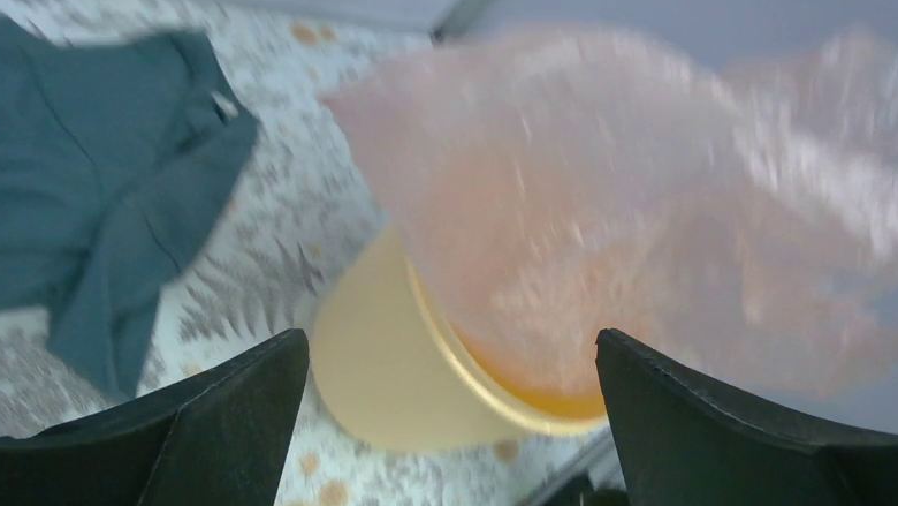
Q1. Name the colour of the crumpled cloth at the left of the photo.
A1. Dark teal-grey

Q2. How much space is there between your fingertips and the bin seen at (x=397, y=370)? In centimeters, please.
A2. Approx. 21.5 centimetres

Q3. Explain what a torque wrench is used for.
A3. It tightens a nut or bolt to a set amount of turning force.

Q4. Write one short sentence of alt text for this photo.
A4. Two black gripper fingers frame a tilted container with a translucent plastic sheet over its opening.

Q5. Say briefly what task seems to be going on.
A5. Handling a plastic bag at a bin

